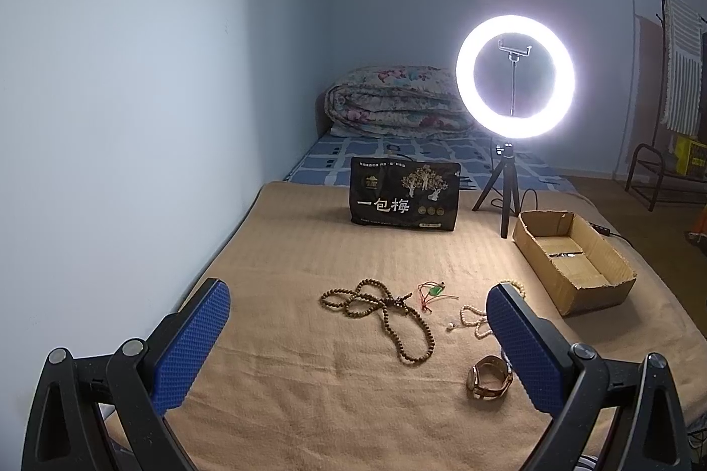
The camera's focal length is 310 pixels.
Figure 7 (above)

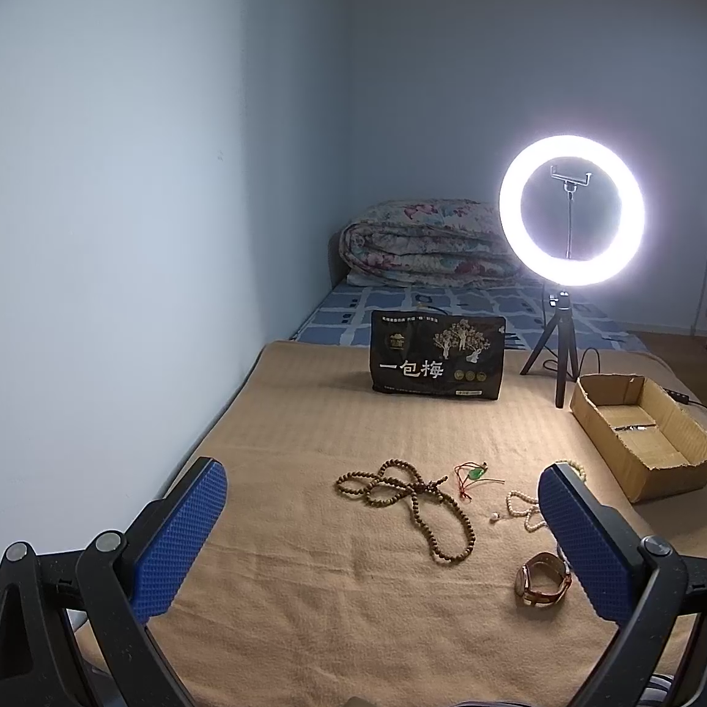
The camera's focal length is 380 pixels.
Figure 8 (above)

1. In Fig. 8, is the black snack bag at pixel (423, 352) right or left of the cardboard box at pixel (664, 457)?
left
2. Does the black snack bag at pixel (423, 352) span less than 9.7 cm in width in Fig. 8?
no
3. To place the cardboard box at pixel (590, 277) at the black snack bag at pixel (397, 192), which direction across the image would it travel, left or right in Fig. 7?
left
